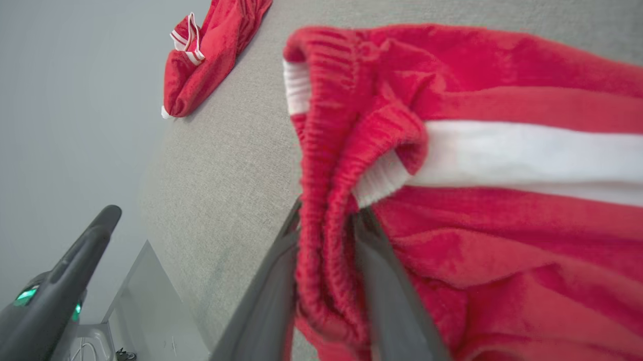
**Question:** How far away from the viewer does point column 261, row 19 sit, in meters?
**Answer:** 0.382

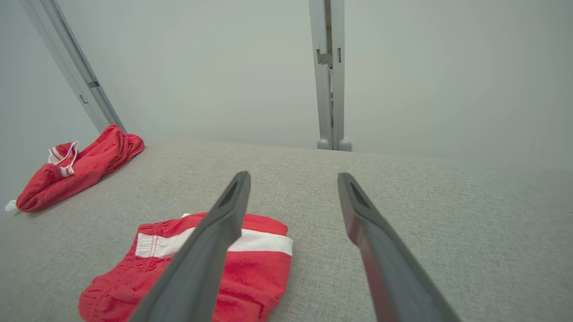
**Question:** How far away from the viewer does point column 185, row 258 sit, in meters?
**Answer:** 0.064

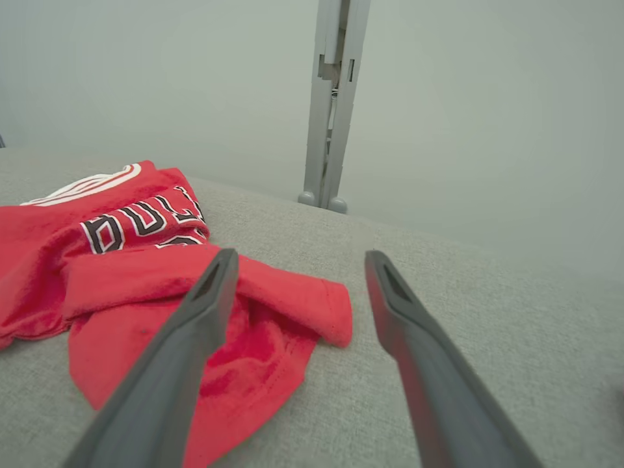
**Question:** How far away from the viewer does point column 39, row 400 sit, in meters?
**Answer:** 0.166

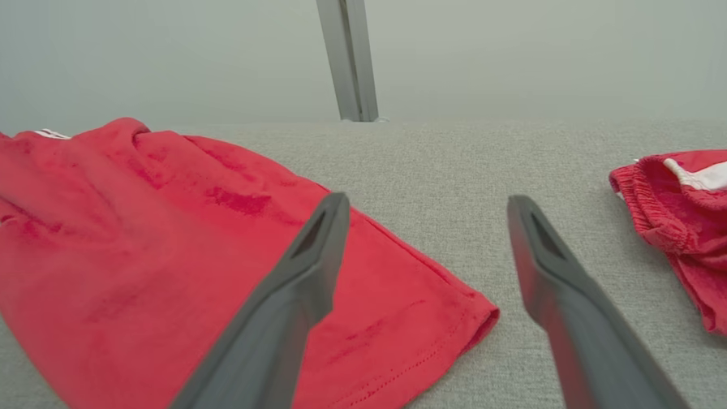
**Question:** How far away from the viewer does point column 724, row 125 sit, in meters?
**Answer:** 0.368

